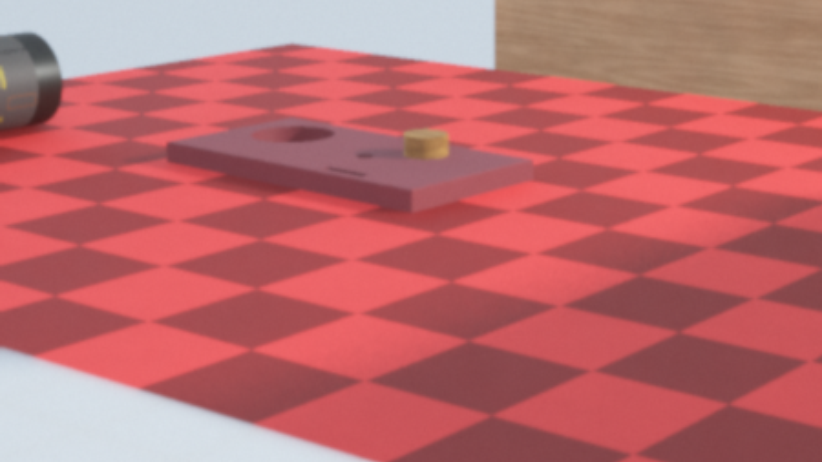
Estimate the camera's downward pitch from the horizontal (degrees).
14
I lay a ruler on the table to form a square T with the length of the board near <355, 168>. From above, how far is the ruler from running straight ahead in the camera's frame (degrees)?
43
